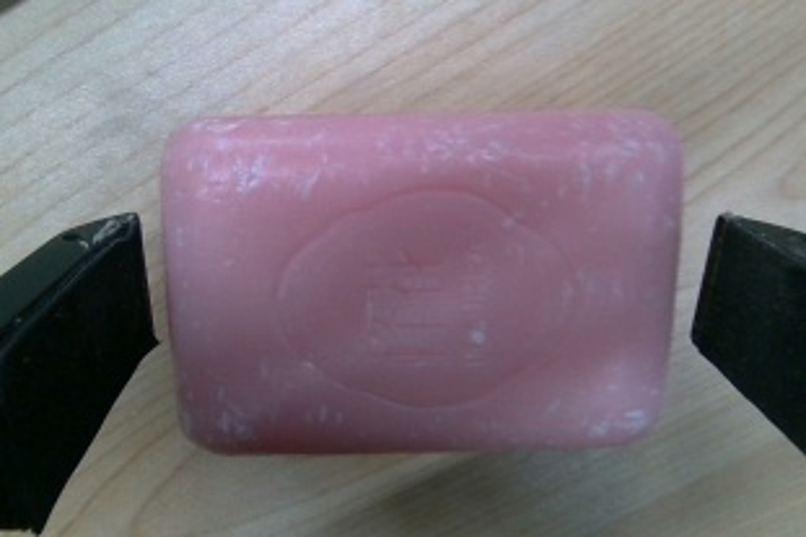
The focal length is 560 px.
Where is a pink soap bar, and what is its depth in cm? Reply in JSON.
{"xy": [421, 258], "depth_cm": 7.2}
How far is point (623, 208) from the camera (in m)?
0.071
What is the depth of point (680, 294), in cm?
10.2
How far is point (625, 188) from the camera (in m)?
0.070
